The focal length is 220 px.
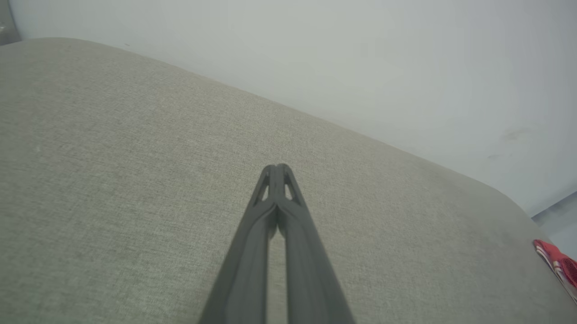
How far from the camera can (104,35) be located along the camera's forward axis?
0.518 m

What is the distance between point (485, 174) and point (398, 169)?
62.4cm

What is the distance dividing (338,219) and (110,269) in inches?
7.87

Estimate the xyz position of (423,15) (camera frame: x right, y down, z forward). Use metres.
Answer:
(0.302, -0.306, 0.477)

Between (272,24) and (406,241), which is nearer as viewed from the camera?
(406,241)

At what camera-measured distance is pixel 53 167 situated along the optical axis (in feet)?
0.568

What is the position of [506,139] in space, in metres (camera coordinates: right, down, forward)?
(0.682, -0.045, 0.663)

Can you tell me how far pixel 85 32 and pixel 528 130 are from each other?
4.098 feet

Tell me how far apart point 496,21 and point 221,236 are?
0.708m

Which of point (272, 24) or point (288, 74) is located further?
point (288, 74)

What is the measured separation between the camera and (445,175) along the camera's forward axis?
45.0 cm

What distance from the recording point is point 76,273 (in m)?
0.132

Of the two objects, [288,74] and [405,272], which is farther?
[288,74]

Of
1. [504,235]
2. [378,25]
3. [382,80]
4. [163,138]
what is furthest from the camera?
[382,80]

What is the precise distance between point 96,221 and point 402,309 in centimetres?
26.5

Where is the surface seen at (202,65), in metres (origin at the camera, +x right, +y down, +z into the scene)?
(-0.213, -0.225, 0.555)

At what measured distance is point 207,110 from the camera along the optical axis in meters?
0.311

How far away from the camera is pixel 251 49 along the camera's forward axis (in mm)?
530

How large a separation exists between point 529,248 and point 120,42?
95.4cm

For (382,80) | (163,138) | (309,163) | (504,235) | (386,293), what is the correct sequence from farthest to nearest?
(382,80) > (504,235) > (309,163) > (163,138) > (386,293)

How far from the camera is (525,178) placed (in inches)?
29.82

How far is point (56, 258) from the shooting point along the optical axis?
13.3 centimetres

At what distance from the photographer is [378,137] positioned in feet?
2.199
